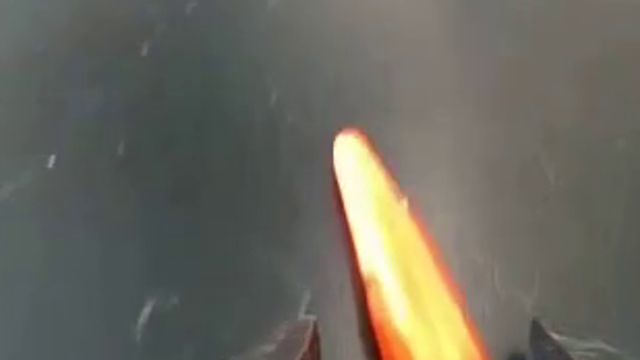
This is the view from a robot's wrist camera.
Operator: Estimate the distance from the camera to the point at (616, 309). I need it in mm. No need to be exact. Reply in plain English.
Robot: 111 mm or so.
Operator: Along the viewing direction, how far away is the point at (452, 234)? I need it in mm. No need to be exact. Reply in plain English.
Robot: Depth: 119 mm.
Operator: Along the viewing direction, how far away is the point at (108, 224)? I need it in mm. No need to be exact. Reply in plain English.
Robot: Looks like 119 mm.
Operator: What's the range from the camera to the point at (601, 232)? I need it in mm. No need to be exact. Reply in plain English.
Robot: 119 mm.
